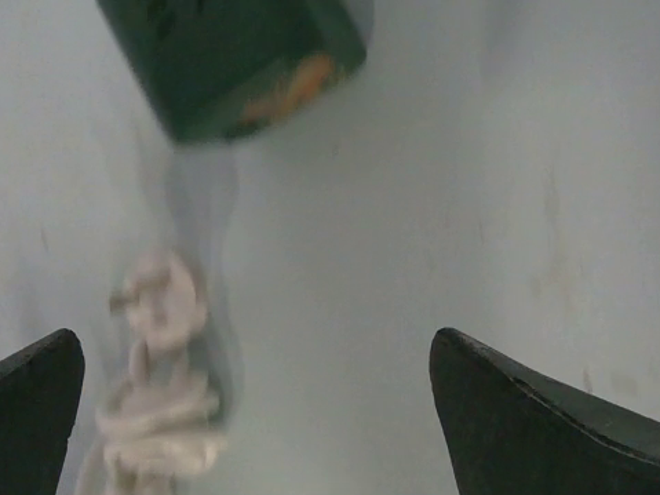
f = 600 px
Query: Can you tell how far the point at (199,430) is from the camera? Answer in a sentence.
Result: The camera is separated from the point at (199,430) by 22.5 cm.
Query: Which is more close to camera, the point at (372,463) or the point at (628,461)? Answer in a sentence.
Result: Measured from the camera, the closer of the point at (372,463) and the point at (628,461) is the point at (628,461).
Query: Which one's further back, the point at (105,54) or the point at (478,159)? Answer in a sentence.
Result: Between the point at (478,159) and the point at (105,54), the one that lies farther from the camera is the point at (105,54).
Query: Tell me the distance from the viewpoint to the point at (341,458). Answer in a sentence.
Result: In this image, the depth of the point at (341,458) is roughly 24.1 cm.
Query: The point at (372,463) to the point at (478,159), how far? Answer in a sentence.
Result: Measured in 3D, the distance from the point at (372,463) to the point at (478,159) is 12.4 cm.
